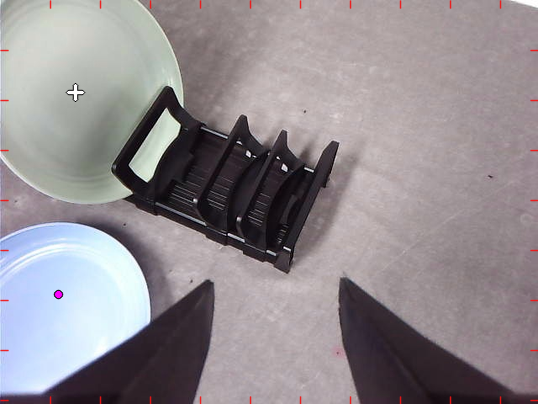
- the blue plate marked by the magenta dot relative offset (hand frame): 0.214 m to the left / 0.150 m down / 0.212 m forward.
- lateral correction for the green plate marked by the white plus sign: 0.181 m to the left.
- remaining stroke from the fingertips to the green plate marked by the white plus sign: 0.254 m.
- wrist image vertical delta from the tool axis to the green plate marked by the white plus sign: 0.038 m up.
